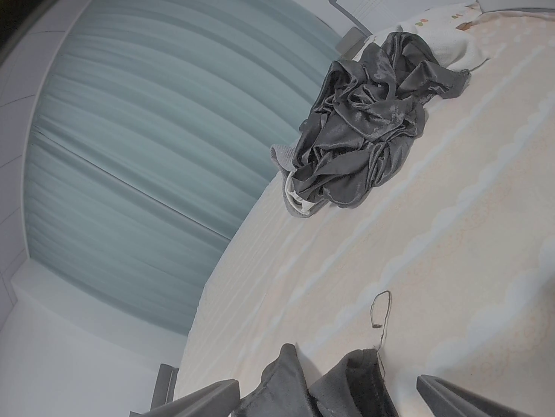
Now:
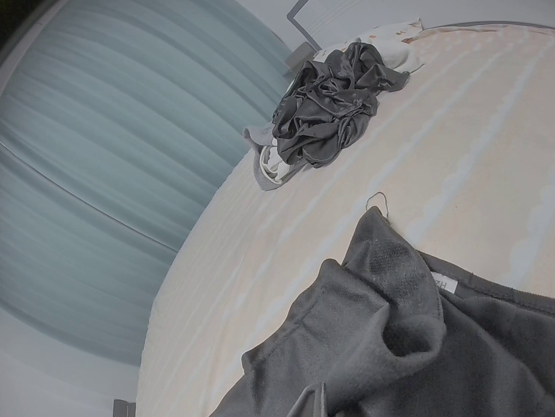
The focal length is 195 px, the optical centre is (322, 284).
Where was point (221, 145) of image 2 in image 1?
[272, 137]
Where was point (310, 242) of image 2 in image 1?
[312, 322]
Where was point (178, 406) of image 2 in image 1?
hidden
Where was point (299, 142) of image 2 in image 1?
[318, 182]
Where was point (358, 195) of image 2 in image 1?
[369, 280]
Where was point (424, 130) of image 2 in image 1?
[479, 188]
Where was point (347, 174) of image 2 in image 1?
[368, 236]
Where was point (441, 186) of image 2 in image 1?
[469, 324]
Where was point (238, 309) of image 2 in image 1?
[251, 354]
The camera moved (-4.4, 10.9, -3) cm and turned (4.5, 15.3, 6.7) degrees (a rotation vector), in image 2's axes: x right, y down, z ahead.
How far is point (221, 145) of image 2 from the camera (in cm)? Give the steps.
In image 1: (272, 137)
Lens distortion: too large to triangulate
Depth by eye ≈ 108.8 cm
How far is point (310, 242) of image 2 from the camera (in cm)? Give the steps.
In image 1: (312, 322)
Lens distortion: small
Corrected for the turn = (312, 322) rotated by (-4.5, -15.3, -6.7) degrees = (263, 345)
Disparity in y = 345 - 242 = 103 px
Pixels from centre = 345 - 284 = 61 px
Depth = (focal length · move down - pixels from centre · move ahead) / disparity = (195 · 10.9 - 61 · (-3)) / 103 = (2125.5 - (-183)) / 103 = 2308.5 / 103 = 22.4 cm
